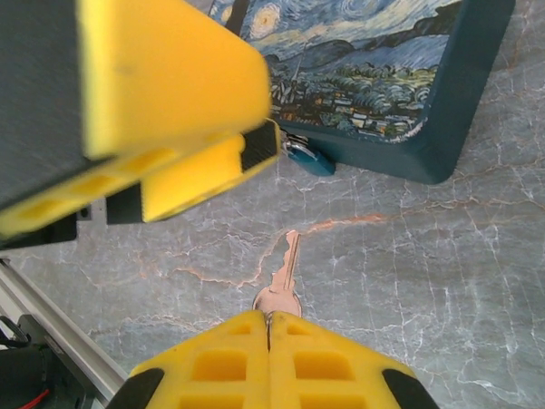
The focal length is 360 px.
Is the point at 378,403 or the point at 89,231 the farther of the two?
the point at 89,231

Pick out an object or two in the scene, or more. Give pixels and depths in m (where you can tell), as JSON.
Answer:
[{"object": "key", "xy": [285, 267]}, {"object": "padlock", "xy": [313, 160], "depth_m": 0.227}]

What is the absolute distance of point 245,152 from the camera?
0.437 feet

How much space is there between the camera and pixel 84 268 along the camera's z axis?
411mm

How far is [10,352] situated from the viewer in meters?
0.373

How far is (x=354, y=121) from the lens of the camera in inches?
6.26

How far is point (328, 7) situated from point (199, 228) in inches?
7.97

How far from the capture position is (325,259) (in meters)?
0.235

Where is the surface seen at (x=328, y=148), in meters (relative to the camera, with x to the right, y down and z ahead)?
(0.034, -0.034, 0.211)

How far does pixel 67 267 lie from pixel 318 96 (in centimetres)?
40.1

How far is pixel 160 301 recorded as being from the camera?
32.0cm

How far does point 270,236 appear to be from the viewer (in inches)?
10.45

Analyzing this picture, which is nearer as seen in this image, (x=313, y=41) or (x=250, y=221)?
(x=313, y=41)

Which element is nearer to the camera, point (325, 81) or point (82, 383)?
point (325, 81)

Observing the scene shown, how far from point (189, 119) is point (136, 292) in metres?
0.321

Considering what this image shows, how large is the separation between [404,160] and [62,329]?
41.8 centimetres

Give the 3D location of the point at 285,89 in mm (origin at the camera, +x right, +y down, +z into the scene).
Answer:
(7, -62, 188)

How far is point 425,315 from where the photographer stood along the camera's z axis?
19.2 centimetres
